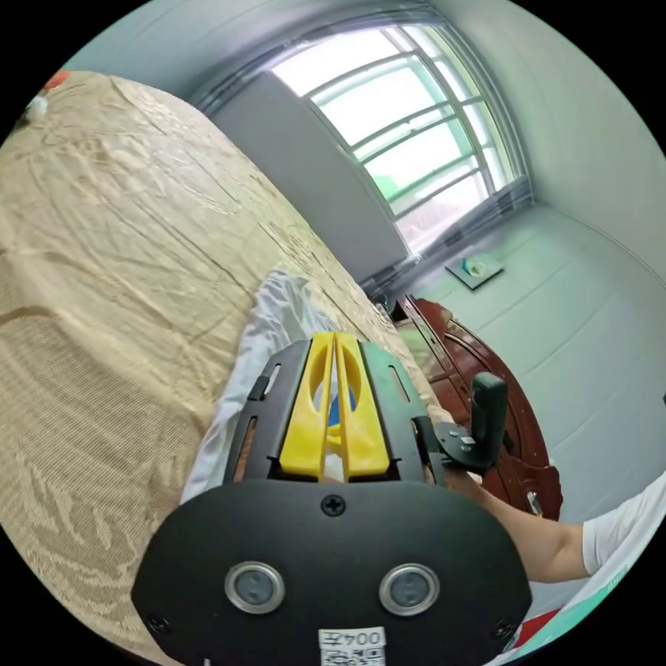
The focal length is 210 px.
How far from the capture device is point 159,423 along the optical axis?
206 millimetres

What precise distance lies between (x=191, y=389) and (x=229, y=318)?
18.3 cm

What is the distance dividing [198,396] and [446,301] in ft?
9.794

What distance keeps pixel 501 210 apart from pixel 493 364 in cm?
271.7

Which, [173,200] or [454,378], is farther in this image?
[454,378]

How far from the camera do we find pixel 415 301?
279.9cm

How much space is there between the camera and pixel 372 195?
95.13 inches

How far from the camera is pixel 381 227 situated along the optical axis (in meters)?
2.713

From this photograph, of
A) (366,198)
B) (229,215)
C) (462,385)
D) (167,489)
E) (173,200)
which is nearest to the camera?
(167,489)

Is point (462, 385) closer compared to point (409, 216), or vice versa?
point (462, 385)

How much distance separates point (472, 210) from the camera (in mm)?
2628

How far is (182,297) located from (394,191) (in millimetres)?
3091

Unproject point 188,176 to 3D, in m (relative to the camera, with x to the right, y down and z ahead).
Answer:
(-0.479, -0.525, 0.502)

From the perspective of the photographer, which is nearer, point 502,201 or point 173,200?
point 173,200

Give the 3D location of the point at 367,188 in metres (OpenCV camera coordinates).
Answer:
(0.435, -1.821, 2.351)

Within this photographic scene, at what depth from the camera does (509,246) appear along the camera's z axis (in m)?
2.390

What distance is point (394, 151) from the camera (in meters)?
2.151

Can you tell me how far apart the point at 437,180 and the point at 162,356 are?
11.818ft

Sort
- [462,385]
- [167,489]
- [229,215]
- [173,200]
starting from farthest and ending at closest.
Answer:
[462,385] → [229,215] → [173,200] → [167,489]

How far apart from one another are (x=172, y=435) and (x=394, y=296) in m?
3.253

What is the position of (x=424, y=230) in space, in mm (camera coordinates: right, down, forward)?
(1403, -1577, 2922)

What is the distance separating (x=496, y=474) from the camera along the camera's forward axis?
1090 mm

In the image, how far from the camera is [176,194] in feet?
1.369
